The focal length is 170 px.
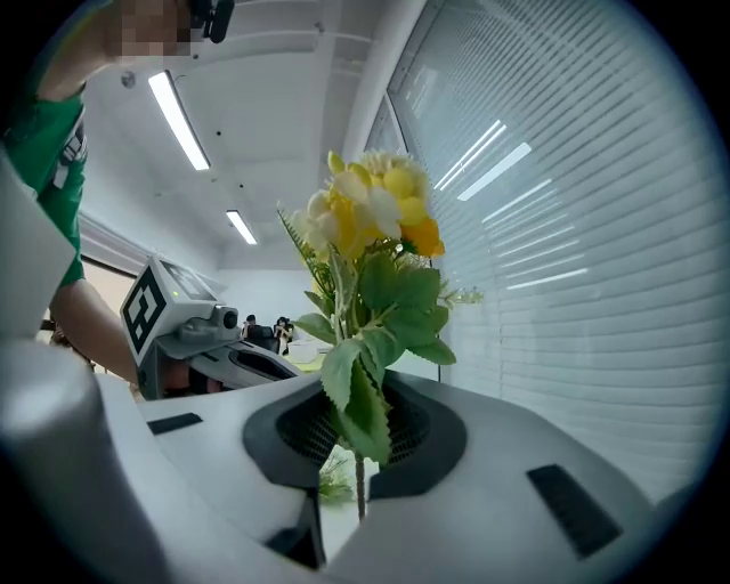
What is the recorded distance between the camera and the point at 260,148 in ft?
5.858

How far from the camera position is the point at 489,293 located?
0.297m

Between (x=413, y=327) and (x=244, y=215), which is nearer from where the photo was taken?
(x=413, y=327)

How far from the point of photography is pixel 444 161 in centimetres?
39.1

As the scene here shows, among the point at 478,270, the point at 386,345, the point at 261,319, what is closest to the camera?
the point at 386,345

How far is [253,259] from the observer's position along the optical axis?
157.83 inches

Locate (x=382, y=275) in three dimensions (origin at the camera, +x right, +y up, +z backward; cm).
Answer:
(1.1, 0.6, -9.9)

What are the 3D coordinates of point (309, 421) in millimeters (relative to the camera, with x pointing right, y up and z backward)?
(-26, -66, -68)

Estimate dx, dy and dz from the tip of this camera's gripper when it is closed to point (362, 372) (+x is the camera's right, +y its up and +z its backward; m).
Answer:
(0.006, 0.011, 0.029)

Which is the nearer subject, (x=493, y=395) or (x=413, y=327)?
(x=413, y=327)

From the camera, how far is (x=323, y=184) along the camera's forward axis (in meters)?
2.647

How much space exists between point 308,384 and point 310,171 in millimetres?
3002

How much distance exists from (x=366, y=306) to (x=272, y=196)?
11.565 feet

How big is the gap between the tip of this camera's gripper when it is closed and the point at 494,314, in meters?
0.317

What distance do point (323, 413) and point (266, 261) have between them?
478.3 cm

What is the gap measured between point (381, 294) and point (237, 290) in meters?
4.824

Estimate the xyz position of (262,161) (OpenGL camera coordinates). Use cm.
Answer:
(-147.0, 181.5, -199.2)

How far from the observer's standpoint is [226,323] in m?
0.138

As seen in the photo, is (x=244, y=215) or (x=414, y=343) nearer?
(x=414, y=343)

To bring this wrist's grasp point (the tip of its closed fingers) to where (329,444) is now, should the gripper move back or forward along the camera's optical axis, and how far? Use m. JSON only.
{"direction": "back", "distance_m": 0.032}

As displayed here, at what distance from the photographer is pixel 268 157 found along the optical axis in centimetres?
196.0

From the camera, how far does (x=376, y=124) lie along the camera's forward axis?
867 millimetres

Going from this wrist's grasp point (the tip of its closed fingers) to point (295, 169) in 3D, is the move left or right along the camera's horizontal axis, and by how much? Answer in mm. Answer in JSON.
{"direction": "left", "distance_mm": 1022}

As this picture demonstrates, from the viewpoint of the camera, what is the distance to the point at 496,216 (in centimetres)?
27.1

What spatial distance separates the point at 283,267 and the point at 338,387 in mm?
4659

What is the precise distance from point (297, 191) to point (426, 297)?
3.320m

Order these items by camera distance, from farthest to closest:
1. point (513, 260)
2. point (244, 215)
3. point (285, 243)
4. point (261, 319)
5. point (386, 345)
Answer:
point (285, 243)
point (261, 319)
point (244, 215)
point (513, 260)
point (386, 345)
